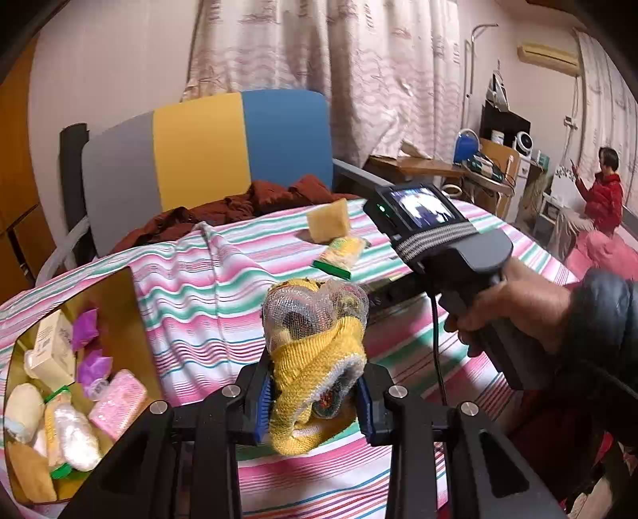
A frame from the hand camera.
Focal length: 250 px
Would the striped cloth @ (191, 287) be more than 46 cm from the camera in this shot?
no

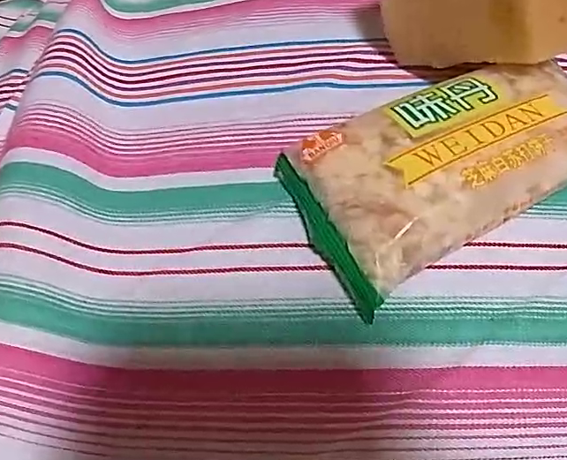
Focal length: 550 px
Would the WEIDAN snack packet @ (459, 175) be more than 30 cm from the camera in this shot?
no

